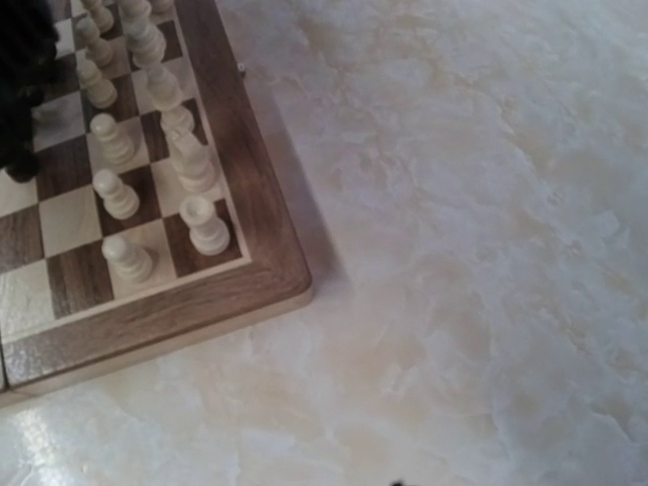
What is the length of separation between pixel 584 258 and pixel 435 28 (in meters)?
0.165

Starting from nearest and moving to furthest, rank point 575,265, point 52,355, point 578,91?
point 52,355 < point 575,265 < point 578,91

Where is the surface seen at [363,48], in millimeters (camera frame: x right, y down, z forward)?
(27, -117, 298)

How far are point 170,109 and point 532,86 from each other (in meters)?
0.206

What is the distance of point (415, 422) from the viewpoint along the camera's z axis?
0.725 feet

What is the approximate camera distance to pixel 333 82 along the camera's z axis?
0.946 ft

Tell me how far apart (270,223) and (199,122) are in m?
0.067

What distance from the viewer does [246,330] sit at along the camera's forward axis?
23.7 cm

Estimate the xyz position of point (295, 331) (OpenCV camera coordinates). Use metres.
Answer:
(-0.011, 0.041, 0.237)

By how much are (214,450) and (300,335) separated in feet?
0.212

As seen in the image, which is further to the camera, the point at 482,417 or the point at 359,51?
the point at 359,51

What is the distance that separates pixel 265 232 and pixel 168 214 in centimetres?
4.6

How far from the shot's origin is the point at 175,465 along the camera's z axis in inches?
8.47

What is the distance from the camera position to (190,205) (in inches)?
7.86

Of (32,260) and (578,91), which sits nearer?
(32,260)

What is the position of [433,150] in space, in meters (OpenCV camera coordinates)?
(0.061, -0.050, 0.271)

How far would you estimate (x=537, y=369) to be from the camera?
228 mm

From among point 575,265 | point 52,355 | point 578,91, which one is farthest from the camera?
point 578,91

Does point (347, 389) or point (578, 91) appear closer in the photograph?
point (347, 389)

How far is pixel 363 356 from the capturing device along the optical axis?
0.232 meters

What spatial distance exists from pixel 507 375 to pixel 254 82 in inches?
8.15

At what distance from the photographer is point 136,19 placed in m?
0.239

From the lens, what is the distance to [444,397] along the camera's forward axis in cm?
22.5
